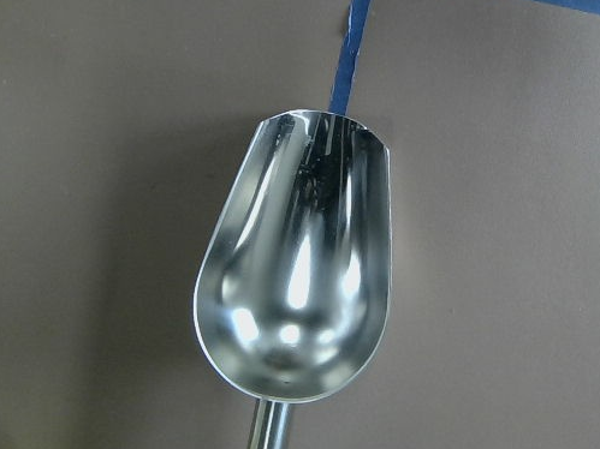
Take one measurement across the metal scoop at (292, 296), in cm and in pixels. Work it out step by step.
True size ≈ 14.9 cm
Edges: (292, 112), (292, 402)
Apparent size = 402 - 112 = 290 px
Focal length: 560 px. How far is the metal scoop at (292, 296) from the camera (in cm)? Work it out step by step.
Depth = focal length * true size / apparent size = 560 * 14.9 / 290 = 28.8 cm
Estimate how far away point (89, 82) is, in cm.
31.1
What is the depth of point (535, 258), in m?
0.32
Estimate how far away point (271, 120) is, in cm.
29.6
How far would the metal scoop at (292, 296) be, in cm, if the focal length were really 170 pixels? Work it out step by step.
Depth = focal length * true size / apparent size = 170 * 14.9 / 290 = 8.7 cm
